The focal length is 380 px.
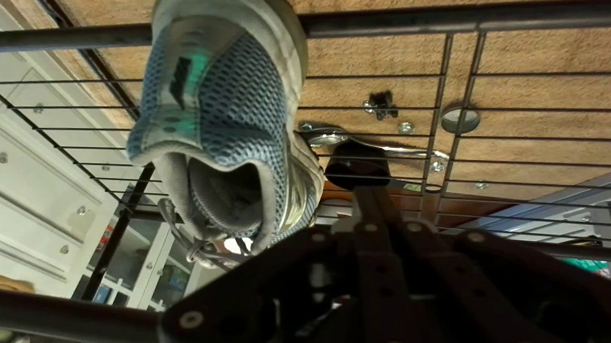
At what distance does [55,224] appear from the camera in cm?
166.1

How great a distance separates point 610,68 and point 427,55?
169 millimetres

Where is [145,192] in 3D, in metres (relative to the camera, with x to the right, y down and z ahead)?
(-0.235, 0.031, 0.550)

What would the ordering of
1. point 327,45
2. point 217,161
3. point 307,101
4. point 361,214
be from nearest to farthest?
1. point 361,214
2. point 217,161
3. point 327,45
4. point 307,101

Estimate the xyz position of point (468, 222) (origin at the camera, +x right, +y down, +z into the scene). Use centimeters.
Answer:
(27.4, 8.5, 63.6)

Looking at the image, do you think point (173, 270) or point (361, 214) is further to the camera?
point (173, 270)

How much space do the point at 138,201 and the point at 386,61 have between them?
0.40m

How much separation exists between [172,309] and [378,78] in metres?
0.37

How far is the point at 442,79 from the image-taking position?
15.70 inches

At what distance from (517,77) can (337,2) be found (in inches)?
7.98

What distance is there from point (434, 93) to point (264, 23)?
29.3cm

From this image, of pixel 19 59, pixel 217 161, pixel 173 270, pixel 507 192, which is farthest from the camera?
pixel 173 270

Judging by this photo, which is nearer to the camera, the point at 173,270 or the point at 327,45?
the point at 327,45

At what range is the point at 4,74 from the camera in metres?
1.47

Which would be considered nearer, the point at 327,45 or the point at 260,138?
the point at 260,138

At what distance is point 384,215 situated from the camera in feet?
0.45

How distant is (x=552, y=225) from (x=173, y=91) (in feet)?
1.93

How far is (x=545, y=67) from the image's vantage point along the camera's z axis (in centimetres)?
37.4

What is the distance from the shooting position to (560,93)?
0.40m

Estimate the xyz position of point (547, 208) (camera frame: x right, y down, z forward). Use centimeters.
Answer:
(34.5, 5.3, 54.3)

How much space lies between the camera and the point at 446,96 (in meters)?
0.42

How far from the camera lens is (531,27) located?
0.13 meters

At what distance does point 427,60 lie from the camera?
38.6cm
